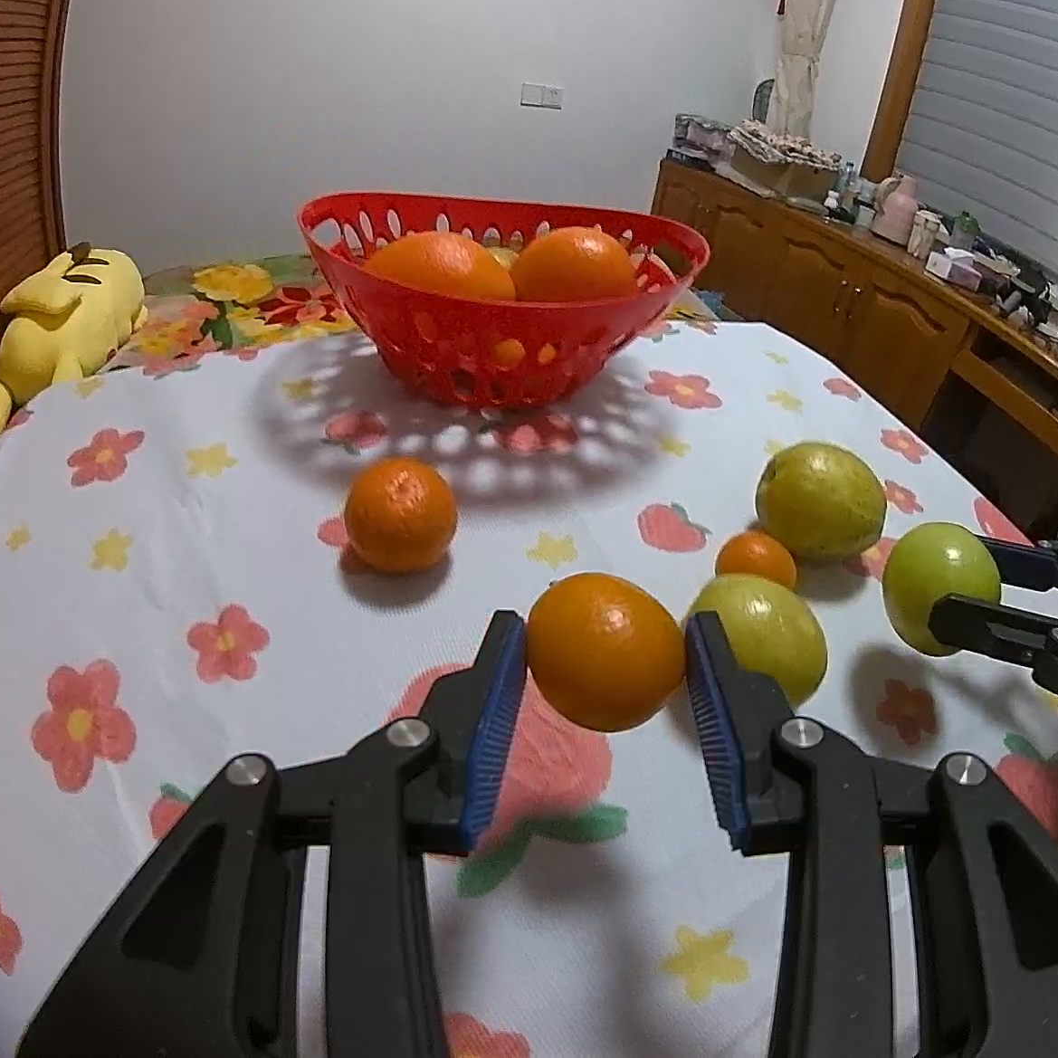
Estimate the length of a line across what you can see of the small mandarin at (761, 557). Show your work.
Real span ≈ 3.3 cm
Opposite edges: (721, 549), (796, 565)
Span in pixels = √((796 - 721)² + (565 - 549)²) = 77 px
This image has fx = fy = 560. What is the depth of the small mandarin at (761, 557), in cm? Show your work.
Depth = focal length × real span / span in pixels = 560 × 3.3 / 77 = 24.0 cm
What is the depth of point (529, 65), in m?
1.648
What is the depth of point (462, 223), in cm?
38.8
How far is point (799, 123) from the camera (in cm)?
179.9
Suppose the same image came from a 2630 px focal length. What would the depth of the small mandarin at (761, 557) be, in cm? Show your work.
Depth = focal length × real span / span in pixels = 2630 × 3.3 / 77 = 112.7 cm
